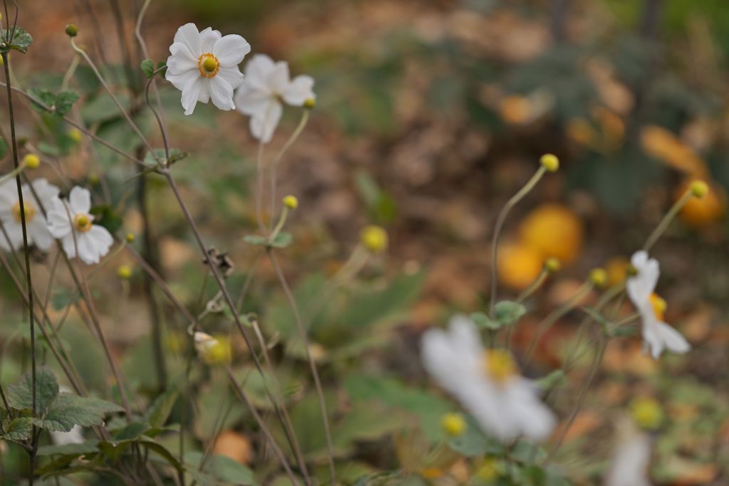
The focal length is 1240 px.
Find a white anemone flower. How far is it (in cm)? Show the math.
Location: (485, 383)
Opposite edges: (428, 331), (544, 437)
Apparent span = √((544 − 428)² + (437 − 331)²) = 157 px
Real span ≈ 7.7 cm
Depth = focal length × real span / apparent span = 1240 × 7.7 / 157 = 60.8 cm
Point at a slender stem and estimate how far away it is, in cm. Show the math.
Location: (498, 230)
Opposite edges: (488, 312), (541, 165)
Apparent span = √((541 − 488)² + (312 − 165)²) = 156 px
Real span ≈ 8.7 cm
Depth = focal length × real span / apparent span = 1240 × 8.7 / 156 = 69.2 cm
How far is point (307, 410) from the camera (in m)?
0.86
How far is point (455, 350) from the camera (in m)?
0.61
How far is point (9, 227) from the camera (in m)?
0.71
